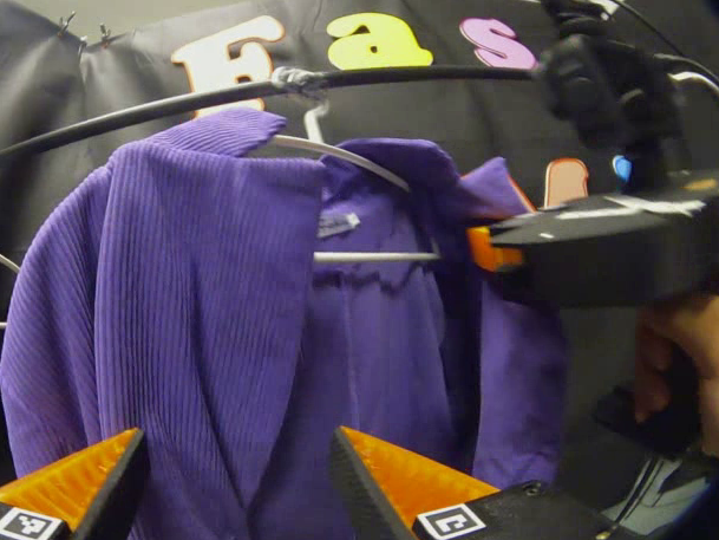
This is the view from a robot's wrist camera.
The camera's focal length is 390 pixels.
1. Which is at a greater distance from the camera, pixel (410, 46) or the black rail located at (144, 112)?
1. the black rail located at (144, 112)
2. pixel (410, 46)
2
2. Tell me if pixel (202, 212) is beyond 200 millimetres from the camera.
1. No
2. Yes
1
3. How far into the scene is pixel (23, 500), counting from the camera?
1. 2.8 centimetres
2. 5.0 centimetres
2
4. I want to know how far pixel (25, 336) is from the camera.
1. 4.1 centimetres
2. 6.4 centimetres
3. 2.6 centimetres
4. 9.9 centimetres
4
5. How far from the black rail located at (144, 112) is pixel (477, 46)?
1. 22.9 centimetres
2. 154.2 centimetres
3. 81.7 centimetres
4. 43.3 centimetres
3
